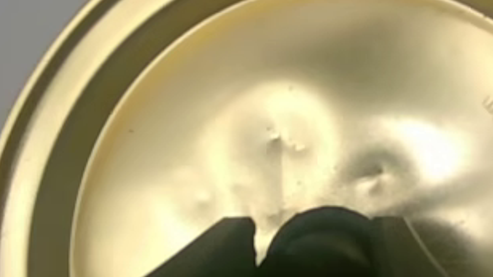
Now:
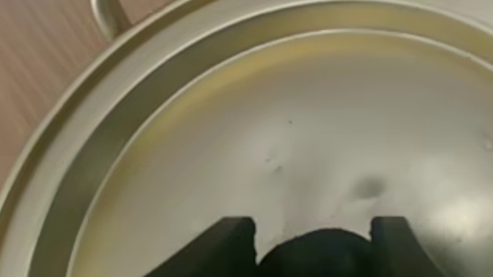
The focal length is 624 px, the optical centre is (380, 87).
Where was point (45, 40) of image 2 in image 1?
out of view
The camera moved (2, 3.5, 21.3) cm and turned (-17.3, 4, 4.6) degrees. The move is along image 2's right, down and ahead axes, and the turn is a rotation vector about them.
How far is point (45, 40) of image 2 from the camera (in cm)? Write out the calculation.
In image 1: out of view, so can't triangulate
Depth ≈ 26.1 cm
